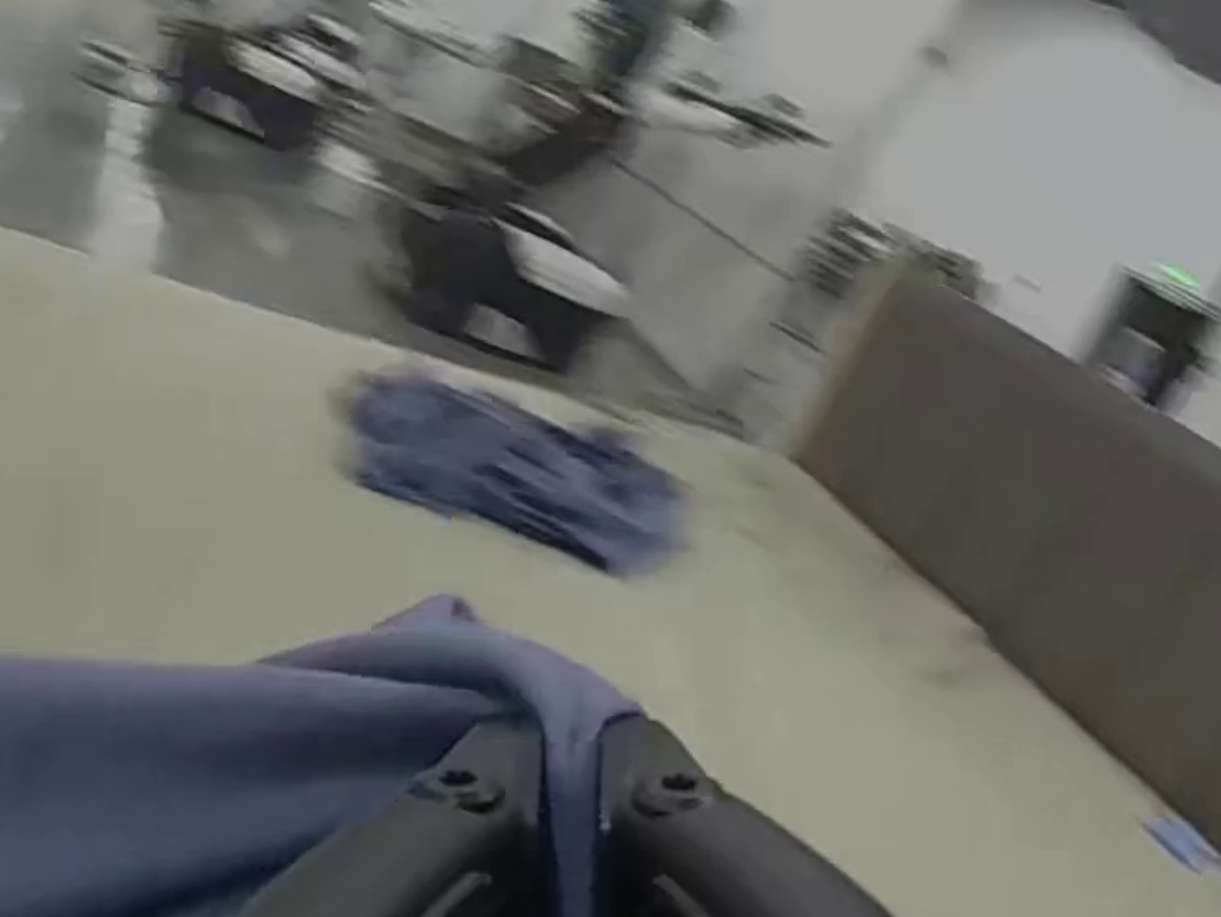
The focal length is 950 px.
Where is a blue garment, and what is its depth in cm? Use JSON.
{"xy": [435, 444], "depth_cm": 79.4}
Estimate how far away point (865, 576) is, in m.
1.075
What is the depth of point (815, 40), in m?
3.262
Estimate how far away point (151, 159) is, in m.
2.966
